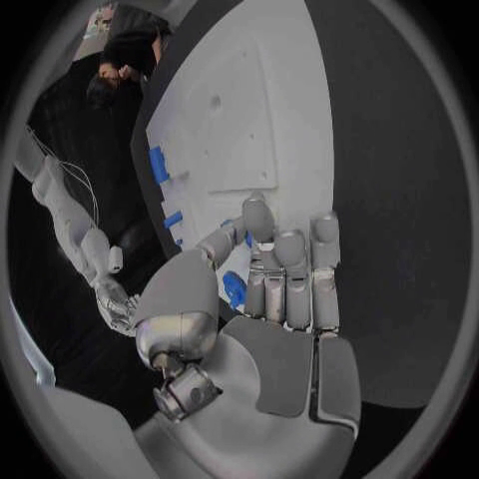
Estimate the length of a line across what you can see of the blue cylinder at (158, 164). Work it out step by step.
True size ~ 6.2 cm
Opposite edges: (154, 147), (163, 182)
Apparent size = sqrt((163 - 154)**2 + (182 - 147)**2) = 36 px
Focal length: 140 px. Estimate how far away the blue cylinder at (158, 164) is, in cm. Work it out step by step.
Depth = focal length * true size / apparent size = 140 * 6.2 / 36 = 24.1 cm
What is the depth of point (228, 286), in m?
0.24
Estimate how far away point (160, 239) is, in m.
0.74
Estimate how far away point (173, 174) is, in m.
0.21
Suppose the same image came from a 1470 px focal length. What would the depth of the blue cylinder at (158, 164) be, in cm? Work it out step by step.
Depth = focal length * true size / apparent size = 1470 * 6.2 / 36 = 253.2 cm
